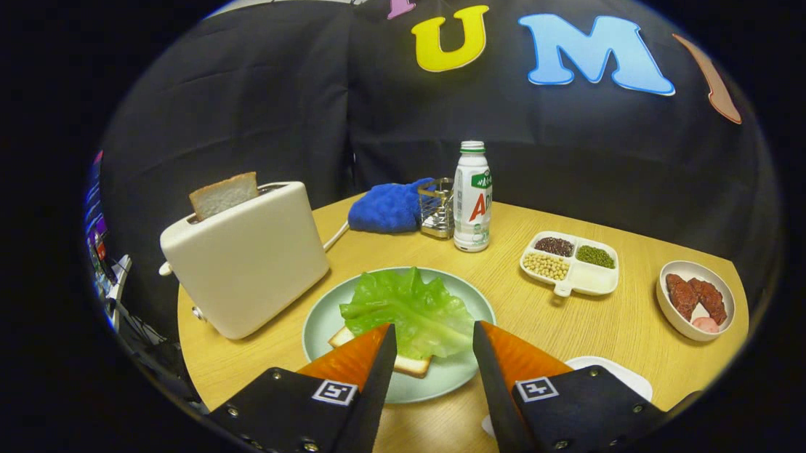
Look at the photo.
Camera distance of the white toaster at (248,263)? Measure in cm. About 20.8 cm.
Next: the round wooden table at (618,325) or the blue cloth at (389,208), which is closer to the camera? The round wooden table.
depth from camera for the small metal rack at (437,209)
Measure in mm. About 459 mm.
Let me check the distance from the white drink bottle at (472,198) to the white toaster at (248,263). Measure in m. About 0.333 m.
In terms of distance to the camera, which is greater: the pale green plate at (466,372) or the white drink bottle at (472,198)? The white drink bottle.
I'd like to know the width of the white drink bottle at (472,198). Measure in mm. About 64 mm.
